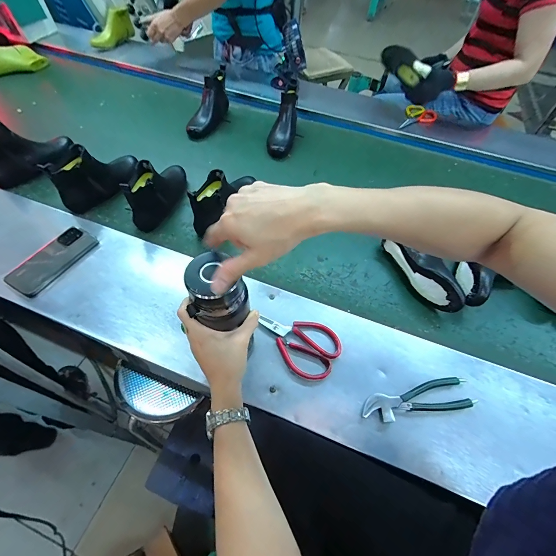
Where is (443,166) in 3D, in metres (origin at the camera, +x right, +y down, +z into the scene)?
(0.551, -0.371, 0.956)

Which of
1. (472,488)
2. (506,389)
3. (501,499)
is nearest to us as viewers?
(501,499)

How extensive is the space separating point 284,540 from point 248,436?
97 millimetres

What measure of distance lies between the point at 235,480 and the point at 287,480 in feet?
0.618

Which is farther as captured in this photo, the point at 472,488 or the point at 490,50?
the point at 490,50

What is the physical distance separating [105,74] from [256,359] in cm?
136.4

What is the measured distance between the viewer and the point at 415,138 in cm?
99.1

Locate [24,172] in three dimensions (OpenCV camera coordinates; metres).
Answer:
(-0.676, -0.281, 0.769)

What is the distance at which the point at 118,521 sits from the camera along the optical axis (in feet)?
3.236

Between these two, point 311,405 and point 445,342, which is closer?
point 311,405

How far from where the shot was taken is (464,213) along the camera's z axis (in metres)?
0.279

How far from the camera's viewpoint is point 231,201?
0.928ft

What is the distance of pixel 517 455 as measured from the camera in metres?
0.452

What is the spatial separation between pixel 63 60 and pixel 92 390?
1.360 metres

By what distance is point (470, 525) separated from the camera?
0.406 meters

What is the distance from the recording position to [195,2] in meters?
1.014

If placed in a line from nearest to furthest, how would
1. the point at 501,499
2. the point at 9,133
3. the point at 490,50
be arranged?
the point at 501,499
the point at 9,133
the point at 490,50

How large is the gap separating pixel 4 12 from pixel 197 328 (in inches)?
66.08

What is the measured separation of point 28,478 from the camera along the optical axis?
1.003 m

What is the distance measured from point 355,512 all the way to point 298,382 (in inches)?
7.74

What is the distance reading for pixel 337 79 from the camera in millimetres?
1655

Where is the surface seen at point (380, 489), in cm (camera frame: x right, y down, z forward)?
(15.4, 31.7, 43.2)
